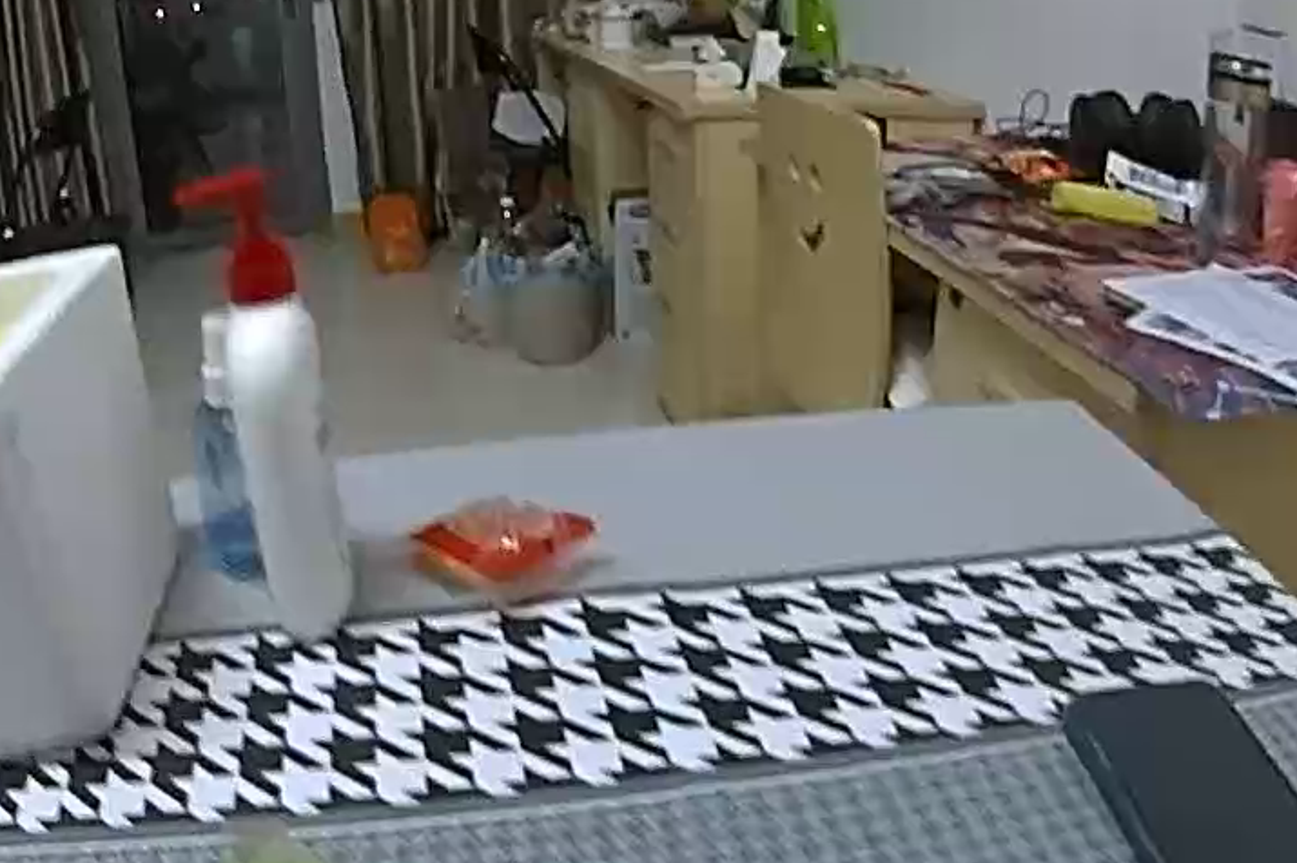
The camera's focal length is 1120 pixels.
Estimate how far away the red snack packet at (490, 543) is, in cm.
53.6
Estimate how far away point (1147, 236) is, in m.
1.023
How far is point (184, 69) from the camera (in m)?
3.515
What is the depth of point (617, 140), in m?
2.558
